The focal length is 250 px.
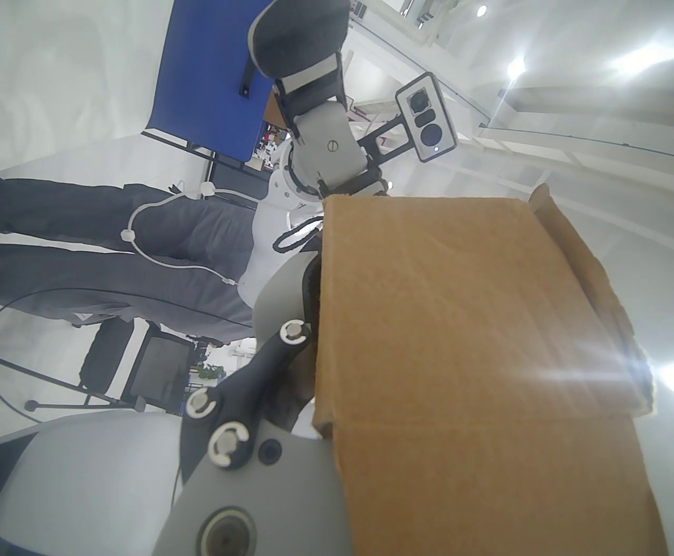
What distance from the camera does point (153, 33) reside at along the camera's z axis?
0.35 m

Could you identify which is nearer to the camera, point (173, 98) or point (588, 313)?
point (588, 313)

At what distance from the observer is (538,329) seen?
0.07m

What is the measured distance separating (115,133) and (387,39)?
18.771 ft

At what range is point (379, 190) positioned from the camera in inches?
7.39

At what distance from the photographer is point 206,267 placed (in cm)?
72.9

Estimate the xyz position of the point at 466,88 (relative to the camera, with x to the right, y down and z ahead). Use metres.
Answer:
(2.599, -3.527, 4.479)

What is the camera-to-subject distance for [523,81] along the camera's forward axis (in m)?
4.01

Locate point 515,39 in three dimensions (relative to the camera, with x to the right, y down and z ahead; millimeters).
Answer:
(3228, -4092, 3884)

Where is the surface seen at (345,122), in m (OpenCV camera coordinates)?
(0.013, -0.117, 0.187)

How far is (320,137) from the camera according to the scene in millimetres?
188

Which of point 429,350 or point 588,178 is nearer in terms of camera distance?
point 429,350

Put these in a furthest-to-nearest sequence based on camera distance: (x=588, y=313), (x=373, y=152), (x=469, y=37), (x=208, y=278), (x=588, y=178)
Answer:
(x=469, y=37), (x=588, y=178), (x=208, y=278), (x=373, y=152), (x=588, y=313)

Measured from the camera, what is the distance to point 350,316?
0.07m

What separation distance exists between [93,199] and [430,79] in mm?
905

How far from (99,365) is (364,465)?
152.7 centimetres

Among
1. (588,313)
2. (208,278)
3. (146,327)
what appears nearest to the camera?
(588,313)

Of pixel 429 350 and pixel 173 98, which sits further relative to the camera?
pixel 173 98

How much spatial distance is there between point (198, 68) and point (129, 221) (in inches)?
18.21

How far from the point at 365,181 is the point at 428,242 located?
126 mm

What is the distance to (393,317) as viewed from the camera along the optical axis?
0.07 meters

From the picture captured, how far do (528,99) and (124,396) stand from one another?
683.2 centimetres

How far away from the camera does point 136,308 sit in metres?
0.66
